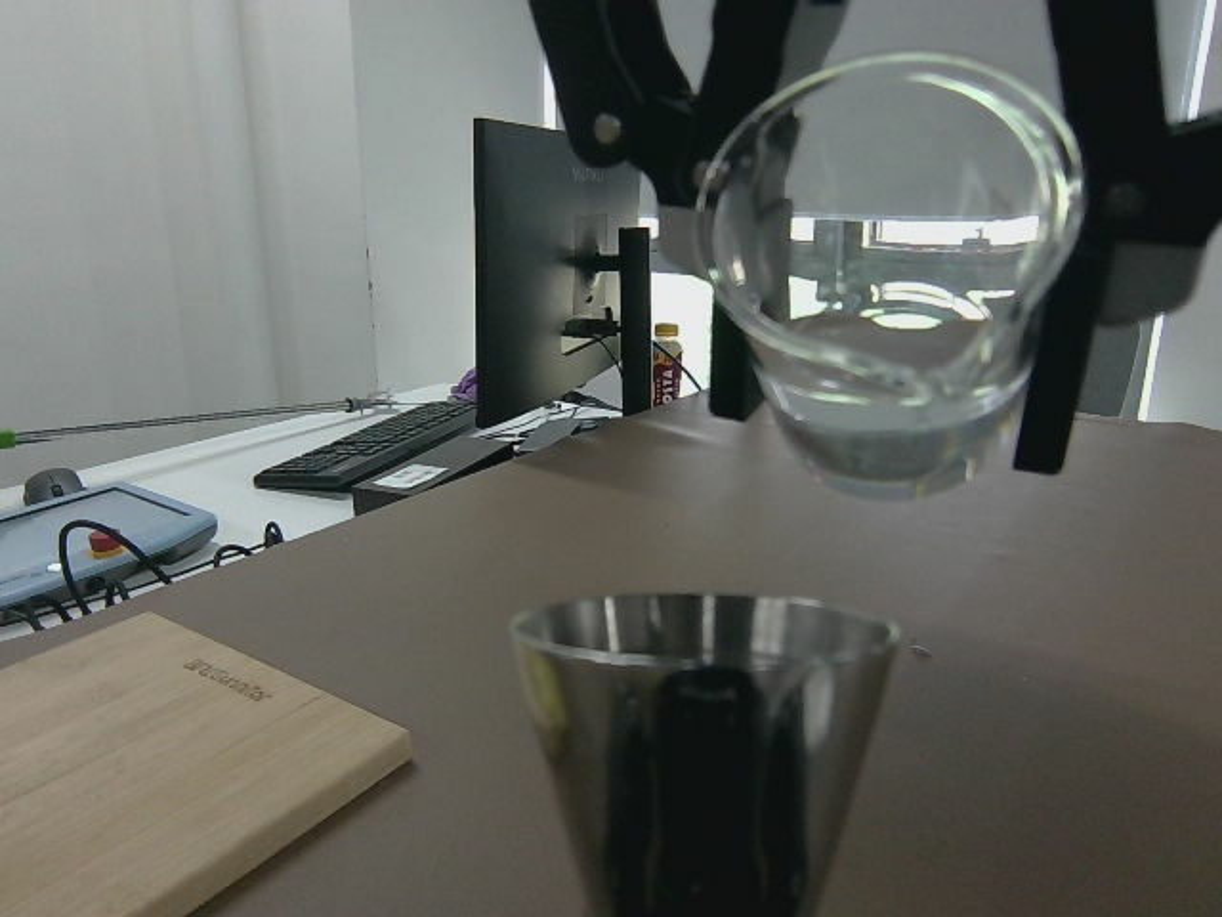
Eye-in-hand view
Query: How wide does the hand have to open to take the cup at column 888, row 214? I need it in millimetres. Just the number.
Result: 48
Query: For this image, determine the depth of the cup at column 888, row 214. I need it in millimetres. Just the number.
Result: 115
